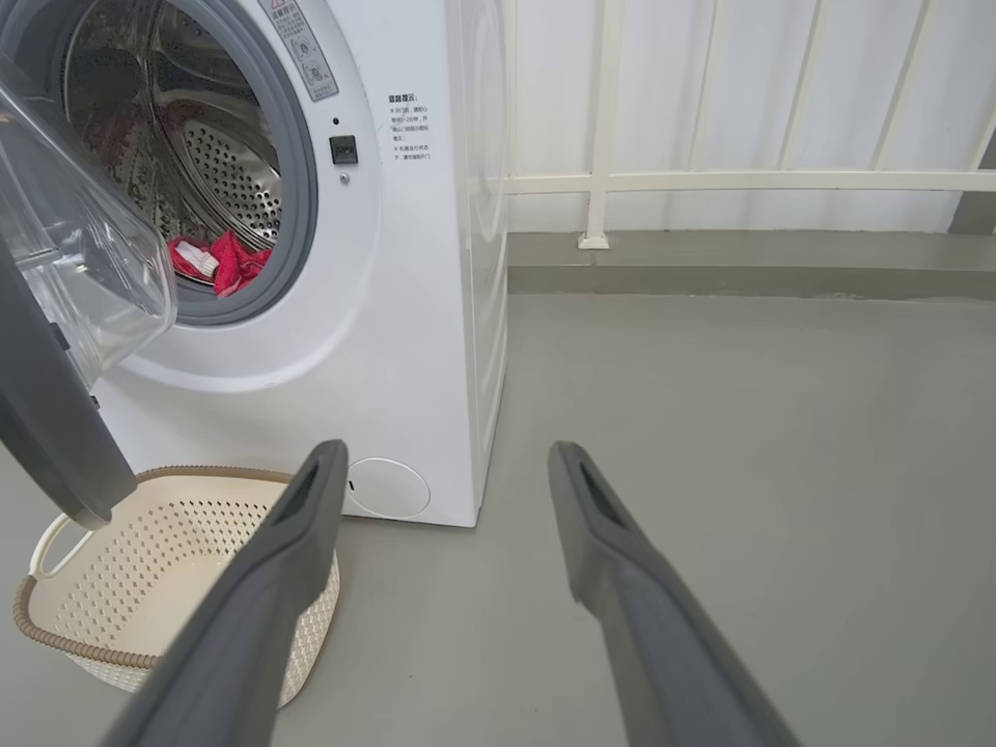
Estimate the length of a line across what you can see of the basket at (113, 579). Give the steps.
Real size ≈ 24.3 cm
Endpoints: (62, 650), (197, 467)
Size in pixels = √((197 − 62)² + (650 − 467)²) = 227 px
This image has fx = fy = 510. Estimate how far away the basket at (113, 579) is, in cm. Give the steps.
Depth = focal length × real size ÷ size in pixels = 510 × 24.3 ÷ 227 = 54.6 cm
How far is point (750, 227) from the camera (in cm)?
134.0
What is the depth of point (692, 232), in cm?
134.6
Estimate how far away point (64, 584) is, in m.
0.553
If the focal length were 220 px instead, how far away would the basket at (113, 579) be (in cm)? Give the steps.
Depth = focal length × real size ÷ size in pixels = 220 × 24.3 ÷ 227 = 23.6 cm
